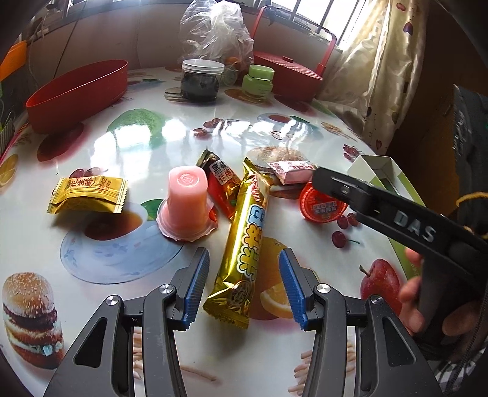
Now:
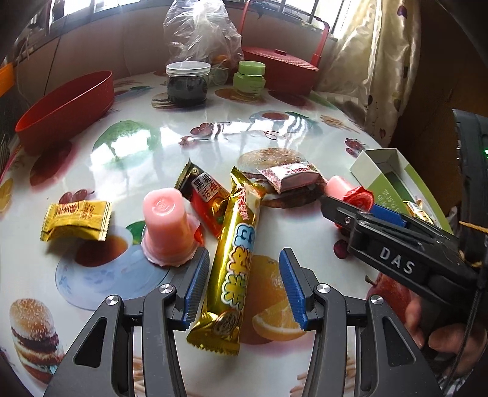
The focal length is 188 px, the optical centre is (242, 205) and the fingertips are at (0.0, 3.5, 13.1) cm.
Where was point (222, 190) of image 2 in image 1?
[235, 177]
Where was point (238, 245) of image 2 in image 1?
[251, 223]
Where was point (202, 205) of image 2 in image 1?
[217, 188]
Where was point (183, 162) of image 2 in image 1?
[198, 150]
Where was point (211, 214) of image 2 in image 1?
[225, 197]
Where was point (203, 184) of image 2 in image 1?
[220, 169]
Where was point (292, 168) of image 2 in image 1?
[296, 164]
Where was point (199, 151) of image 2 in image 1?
[211, 143]
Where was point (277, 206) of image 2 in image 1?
[282, 197]
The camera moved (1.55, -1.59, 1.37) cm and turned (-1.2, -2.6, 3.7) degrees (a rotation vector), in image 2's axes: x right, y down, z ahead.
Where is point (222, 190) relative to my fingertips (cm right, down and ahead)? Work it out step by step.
Same point in image 1: (235, 177)
Lens distortion: small
With the camera's turn undone = (235, 177) rotated by (1.2, 2.6, -3.7) degrees = (242, 173)
Parallax in x = 242 − 222 = 20 px
Pixels from centre = 242 − 242 = 0 px
Depth = (focal length × move right − pixels from centre × move ahead) ÷ parallax = (188 × 1.55 − 0 × 1.37) ÷ 20 = (291.4 − 0) ÷ 20 = 291.4 ÷ 20 = 14.6 cm
Right of the camera = (x − centre x) × depth ÷ focal length = (222 − 242) × 14.6 ÷ 188 = -1.6 cm
Down from the camera = (y − centre y) × depth ÷ focal length = (190 − 205) × 14.6 ÷ 188 = -1.2 cm
Offset = (right, down, depth) − fingertips = (-1.6, -1.2, 14.6) − (0.0, 3.5, 13.1) = (-1.6, -4.7, 1.5) cm
Between the fingers? no
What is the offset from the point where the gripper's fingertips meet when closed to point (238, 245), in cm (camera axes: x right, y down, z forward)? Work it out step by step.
Same point in image 1: (251, 223)
Lens distortion: small
With the camera's turn undone = (251, 223) rotated by (1.2, 2.6, -3.7) degrees = (261, 218)
Parallax in y = 218 − 245 = -27 px
Pixels from centre = 218 − 205 = 13 px
Depth = (focal length × move down − pixels from centre × move ahead) ÷ parallax = (188 × (-1.59) − 13 × 1.37) ÷ (-27) = (-298.92 − 17.81) ÷ (-27) = -316.73 ÷ (-27) = 11.7 cm
Right of the camera = (x − centre x) × depth ÷ focal length = (238 − 242) × 11.7 ÷ 188 = -0.2 cm
Down from the camera = (y − centre y) × depth ÷ focal length = (245 − 205) × 11.7 ÷ 188 = 2.5 cm
Offset = (right, down, depth) − fingertips = (-0.2, 2.5, 11.7) − (0.0, 3.5, 13.1) = (-0.2, -1.0, -1.4) cm
Between the fingers? maybe
